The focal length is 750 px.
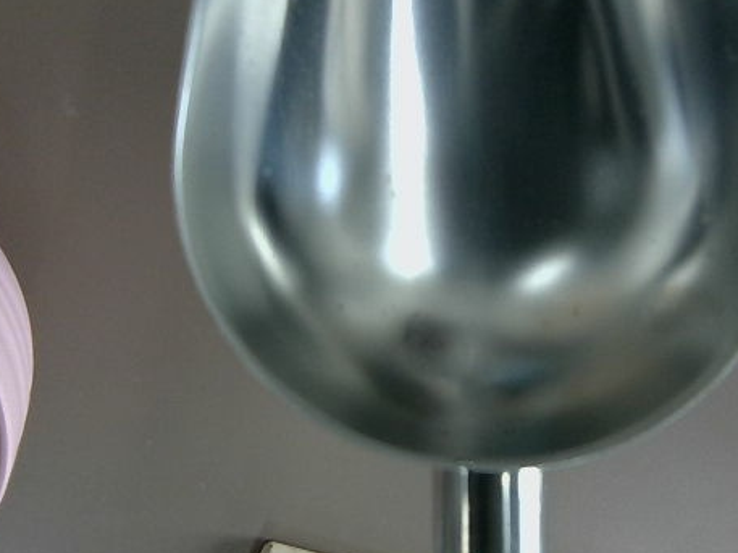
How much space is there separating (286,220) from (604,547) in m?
0.378

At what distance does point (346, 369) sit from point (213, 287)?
26 millimetres

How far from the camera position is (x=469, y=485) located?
0.105m

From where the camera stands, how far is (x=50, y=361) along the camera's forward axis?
1.211ft

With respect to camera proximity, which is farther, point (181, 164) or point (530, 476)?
point (181, 164)

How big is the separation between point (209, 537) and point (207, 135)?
34.5 cm

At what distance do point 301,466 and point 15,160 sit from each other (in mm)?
202

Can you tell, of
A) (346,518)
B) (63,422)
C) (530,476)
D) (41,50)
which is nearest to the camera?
(530,476)

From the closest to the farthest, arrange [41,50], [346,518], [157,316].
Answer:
1. [41,50]
2. [157,316]
3. [346,518]

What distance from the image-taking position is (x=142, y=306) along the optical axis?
0.354 meters

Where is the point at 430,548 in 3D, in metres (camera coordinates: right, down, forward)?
(0.036, 0.158, 0.429)

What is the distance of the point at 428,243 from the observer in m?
0.123

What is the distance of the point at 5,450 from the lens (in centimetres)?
26.7

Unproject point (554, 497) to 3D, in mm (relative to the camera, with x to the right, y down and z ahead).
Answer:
(104, 123, 410)

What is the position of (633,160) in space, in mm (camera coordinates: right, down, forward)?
(45, -20, 124)

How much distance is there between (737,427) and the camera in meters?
0.385

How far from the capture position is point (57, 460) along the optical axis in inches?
15.73

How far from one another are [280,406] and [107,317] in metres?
0.093

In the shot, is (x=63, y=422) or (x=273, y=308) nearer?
(x=273, y=308)

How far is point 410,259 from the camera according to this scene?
122 mm

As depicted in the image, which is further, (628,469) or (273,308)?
(628,469)

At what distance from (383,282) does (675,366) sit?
4.7 cm

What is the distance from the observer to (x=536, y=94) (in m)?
0.129
